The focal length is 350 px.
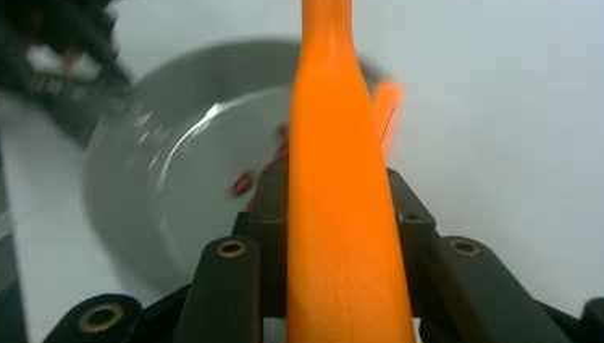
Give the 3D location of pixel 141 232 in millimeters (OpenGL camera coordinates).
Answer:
(-90, -34, -194)

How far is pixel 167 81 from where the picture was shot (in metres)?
0.229

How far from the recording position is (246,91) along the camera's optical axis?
0.834 ft

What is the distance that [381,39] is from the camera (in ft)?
0.870

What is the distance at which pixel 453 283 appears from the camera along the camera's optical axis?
62mm

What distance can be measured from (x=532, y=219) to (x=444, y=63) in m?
0.120

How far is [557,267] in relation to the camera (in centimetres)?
15.3

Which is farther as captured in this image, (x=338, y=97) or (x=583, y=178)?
(x=583, y=178)

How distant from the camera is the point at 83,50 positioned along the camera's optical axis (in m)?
0.215

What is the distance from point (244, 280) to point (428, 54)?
0.233 meters

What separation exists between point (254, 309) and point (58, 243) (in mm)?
197

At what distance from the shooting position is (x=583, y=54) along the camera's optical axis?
0.740 feet

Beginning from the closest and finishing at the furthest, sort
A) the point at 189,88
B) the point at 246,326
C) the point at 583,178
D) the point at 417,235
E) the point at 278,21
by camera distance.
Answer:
the point at 246,326
the point at 417,235
the point at 583,178
the point at 189,88
the point at 278,21

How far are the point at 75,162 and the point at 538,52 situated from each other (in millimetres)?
320

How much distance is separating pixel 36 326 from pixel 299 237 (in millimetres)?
175

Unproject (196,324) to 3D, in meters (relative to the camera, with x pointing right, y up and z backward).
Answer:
(-0.016, -0.023, -0.052)

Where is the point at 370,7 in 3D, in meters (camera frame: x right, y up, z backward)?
(0.057, 0.136, -0.292)

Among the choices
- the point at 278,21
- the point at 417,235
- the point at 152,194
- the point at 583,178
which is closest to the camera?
the point at 417,235

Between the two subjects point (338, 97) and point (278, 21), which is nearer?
point (338, 97)

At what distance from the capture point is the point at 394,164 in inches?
7.77

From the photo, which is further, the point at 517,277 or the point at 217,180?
the point at 217,180

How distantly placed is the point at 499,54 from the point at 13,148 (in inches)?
13.84

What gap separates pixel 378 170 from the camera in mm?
85
